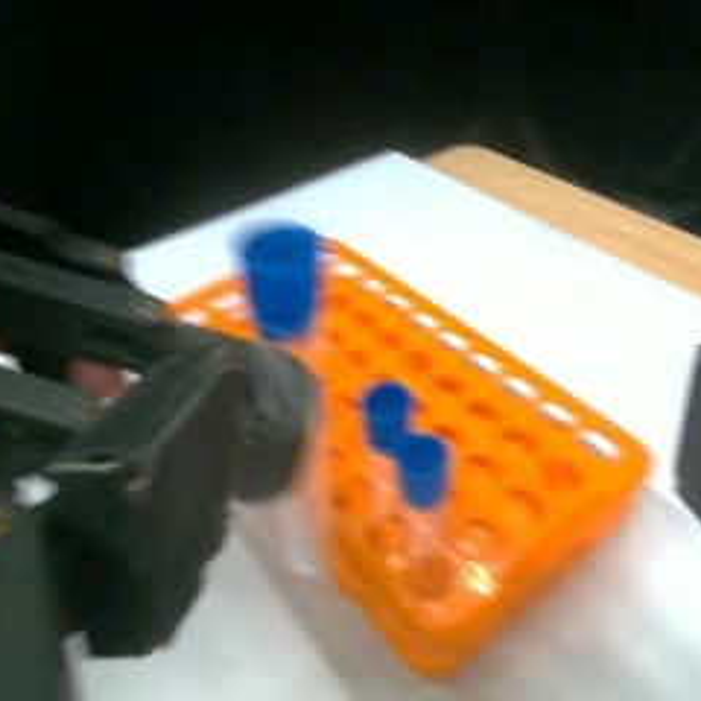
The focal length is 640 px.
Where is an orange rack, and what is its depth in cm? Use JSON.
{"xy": [550, 465], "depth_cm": 25.8}
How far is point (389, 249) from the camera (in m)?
0.476
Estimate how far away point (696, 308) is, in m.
0.401
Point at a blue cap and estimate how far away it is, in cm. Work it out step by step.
Position in the image: (422, 451)
Endpoints: (419, 506), (424, 436)
Span in the image = √((424 - 419)² + (506 - 436)²) = 70 px
True span ≈ 2.0 cm
Depth = focal length · true span / span in the image = 640 · 2.0 / 70 = 18.3 cm
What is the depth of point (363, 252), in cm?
47.5
